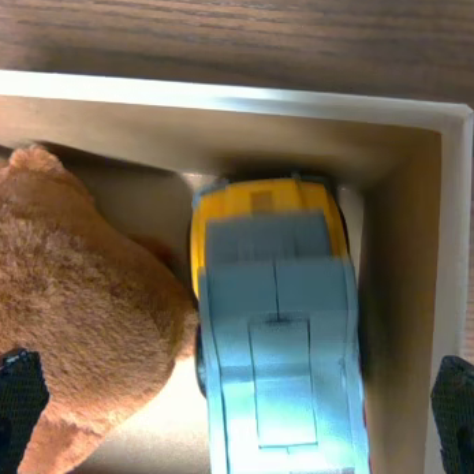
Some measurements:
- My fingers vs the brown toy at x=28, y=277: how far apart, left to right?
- left by 6.1 cm
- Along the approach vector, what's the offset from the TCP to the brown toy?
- 4.1 cm
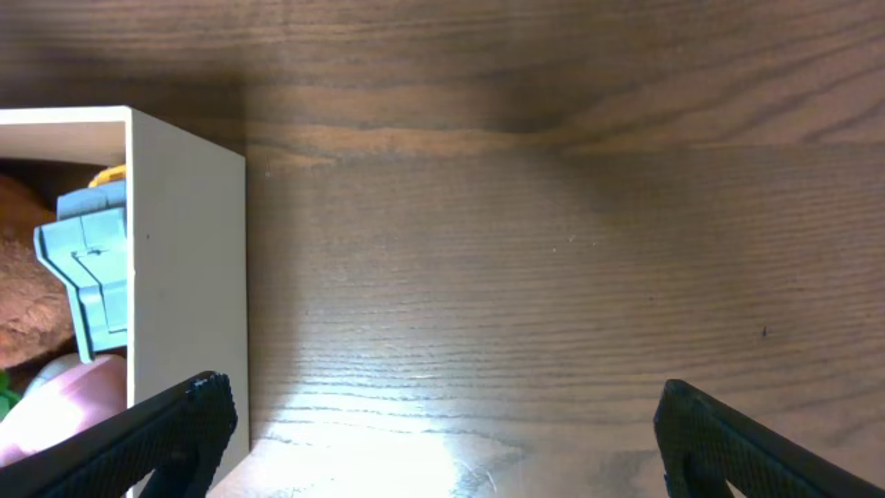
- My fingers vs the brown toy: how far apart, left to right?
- left by 19.6 cm
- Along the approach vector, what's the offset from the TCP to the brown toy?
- 10.9 cm
